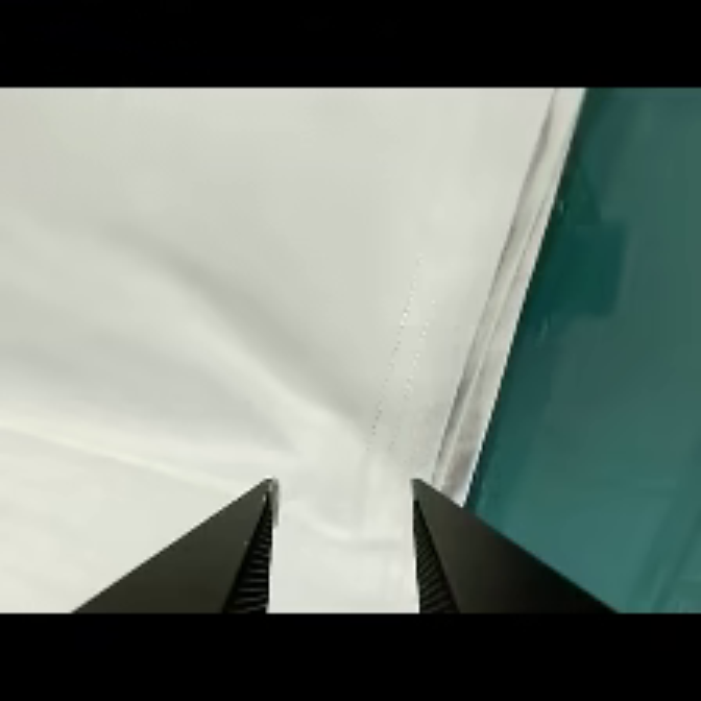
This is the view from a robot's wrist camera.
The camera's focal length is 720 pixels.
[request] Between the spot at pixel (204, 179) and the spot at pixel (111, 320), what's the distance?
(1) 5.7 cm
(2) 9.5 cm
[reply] 1
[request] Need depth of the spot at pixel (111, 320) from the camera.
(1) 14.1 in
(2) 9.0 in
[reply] 2
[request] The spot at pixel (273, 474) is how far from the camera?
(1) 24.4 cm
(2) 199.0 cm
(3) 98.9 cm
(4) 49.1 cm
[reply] 1
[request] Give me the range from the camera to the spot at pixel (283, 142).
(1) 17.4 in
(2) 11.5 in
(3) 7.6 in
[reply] 3
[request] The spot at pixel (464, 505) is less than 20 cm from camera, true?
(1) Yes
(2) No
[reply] 2
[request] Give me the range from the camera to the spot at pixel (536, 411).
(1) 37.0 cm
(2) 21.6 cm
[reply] 2
